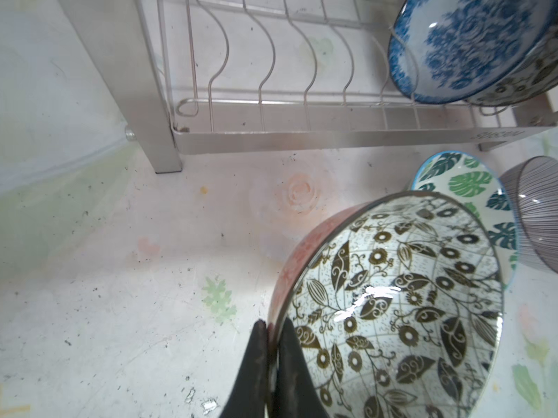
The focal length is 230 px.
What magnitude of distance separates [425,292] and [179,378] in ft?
0.572

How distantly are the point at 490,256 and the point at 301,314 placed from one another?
95mm

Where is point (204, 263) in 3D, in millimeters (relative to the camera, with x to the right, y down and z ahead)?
(-60, 41, 188)

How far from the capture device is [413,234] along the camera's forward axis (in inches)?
5.03

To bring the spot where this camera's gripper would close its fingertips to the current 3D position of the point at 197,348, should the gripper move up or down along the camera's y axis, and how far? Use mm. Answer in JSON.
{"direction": "down", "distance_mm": 50}

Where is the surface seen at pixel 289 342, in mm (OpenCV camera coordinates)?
(4, 42, 80)

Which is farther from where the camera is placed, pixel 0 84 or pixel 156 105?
pixel 0 84

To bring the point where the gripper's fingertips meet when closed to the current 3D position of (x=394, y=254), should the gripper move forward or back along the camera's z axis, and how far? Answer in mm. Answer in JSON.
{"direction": "forward", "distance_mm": 44}

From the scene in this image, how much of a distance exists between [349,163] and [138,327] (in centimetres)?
22.6

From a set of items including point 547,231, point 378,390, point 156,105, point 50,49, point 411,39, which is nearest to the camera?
point 156,105

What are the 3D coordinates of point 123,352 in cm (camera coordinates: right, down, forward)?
(-10.8, 9.4, 16.4)

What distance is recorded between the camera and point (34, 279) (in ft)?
0.509

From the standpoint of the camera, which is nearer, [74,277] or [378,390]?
[378,390]

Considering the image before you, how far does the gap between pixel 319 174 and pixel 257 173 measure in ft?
0.204

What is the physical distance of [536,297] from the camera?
0.961 feet

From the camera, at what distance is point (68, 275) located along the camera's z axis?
16.1 cm

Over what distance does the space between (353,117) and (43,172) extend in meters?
0.275

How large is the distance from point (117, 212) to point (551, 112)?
416 mm

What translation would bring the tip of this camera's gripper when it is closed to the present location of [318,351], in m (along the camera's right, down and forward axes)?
(0.025, 0.027, 0.039)

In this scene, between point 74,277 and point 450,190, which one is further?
point 450,190

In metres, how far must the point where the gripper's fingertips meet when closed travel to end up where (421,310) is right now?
0.096

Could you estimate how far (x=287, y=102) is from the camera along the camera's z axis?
232 mm

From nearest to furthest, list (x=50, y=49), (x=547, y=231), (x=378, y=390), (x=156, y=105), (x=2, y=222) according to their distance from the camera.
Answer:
(x=156, y=105) → (x=378, y=390) → (x=2, y=222) → (x=50, y=49) → (x=547, y=231)

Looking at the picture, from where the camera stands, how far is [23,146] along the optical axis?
16.4cm

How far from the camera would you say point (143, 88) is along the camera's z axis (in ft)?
0.316

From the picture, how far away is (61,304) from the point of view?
15.8cm

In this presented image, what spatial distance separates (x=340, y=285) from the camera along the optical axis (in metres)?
0.143
